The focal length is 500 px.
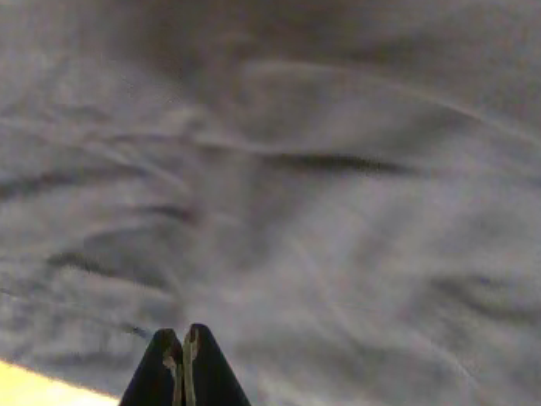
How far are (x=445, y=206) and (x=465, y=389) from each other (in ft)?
0.21

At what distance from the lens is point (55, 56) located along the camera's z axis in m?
0.14

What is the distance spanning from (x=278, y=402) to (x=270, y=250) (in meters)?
0.06

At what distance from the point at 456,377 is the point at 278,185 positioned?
0.09m

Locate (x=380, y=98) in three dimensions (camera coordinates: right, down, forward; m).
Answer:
(0.029, -0.028, 0.142)

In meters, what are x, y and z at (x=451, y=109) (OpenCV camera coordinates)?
(0.047, -0.025, 0.143)

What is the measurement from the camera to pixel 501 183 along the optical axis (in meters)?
0.15

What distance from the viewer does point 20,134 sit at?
0.475 ft

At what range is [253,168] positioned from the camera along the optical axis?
0.487ft

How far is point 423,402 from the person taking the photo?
7.01 inches

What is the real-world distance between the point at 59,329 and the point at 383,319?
0.353 feet

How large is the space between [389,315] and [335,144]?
0.189ft

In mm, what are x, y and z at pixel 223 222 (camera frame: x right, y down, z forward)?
(-15, 6, 155)

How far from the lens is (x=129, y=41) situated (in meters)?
0.14

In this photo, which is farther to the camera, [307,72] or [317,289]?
[317,289]

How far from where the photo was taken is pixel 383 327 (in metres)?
0.17

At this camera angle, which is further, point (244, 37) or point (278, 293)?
point (278, 293)

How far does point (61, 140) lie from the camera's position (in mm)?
146

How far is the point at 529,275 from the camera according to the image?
0.16 meters

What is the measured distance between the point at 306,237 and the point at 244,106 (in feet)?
0.14

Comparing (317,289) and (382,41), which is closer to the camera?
(382,41)
